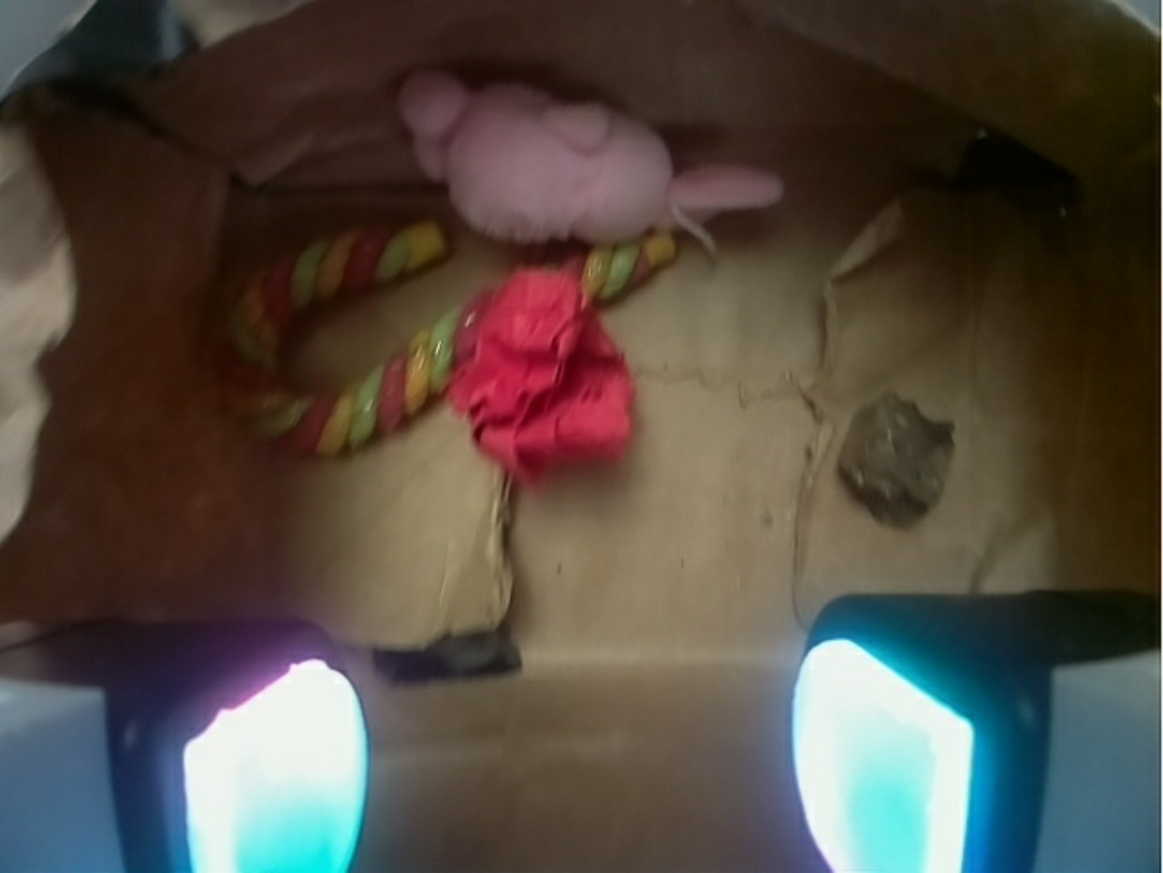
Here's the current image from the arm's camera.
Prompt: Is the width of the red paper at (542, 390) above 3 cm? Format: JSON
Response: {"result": true}

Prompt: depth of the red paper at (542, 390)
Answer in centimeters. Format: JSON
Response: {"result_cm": 15.7}

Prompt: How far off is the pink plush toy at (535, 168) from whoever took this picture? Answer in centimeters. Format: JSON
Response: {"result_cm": 15.4}

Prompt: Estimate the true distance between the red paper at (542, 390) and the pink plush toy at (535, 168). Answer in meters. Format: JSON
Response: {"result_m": 0.058}

